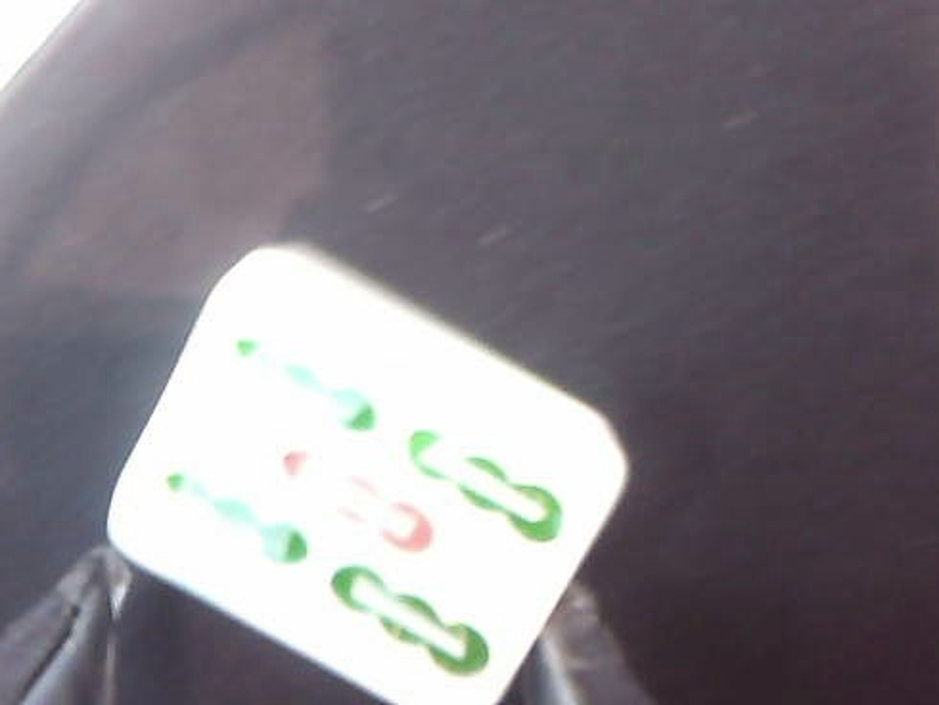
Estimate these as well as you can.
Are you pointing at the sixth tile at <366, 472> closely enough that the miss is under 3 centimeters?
Yep.
